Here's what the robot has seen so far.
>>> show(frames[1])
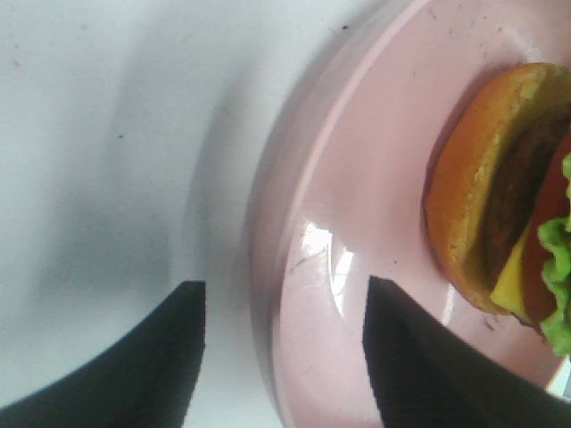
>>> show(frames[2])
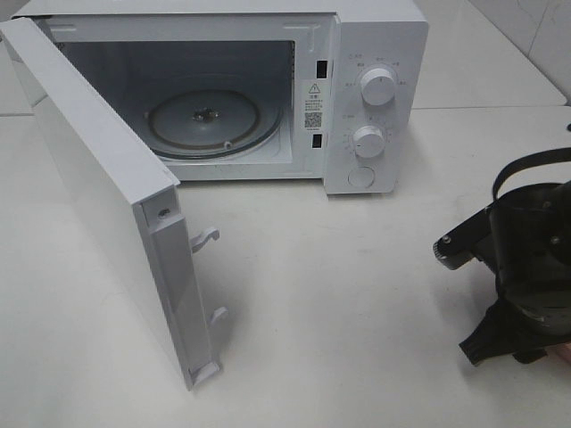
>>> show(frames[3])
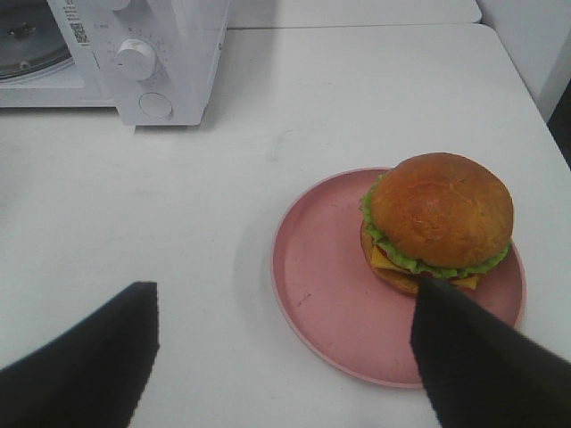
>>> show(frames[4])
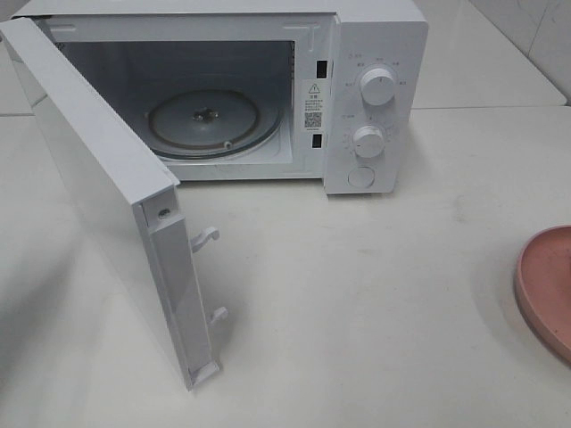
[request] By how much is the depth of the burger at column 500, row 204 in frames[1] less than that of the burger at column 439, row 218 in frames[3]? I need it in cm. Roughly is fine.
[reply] 16
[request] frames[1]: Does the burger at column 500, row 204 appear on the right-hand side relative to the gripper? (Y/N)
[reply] Y.
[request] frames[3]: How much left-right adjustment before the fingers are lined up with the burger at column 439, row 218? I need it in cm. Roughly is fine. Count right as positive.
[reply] 12
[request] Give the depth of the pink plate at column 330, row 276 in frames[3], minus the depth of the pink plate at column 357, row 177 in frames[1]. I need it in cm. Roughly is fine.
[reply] 23
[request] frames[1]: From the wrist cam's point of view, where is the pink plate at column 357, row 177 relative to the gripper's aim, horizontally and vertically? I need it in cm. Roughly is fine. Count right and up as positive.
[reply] 3, 2
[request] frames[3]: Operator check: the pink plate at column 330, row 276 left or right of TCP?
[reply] right
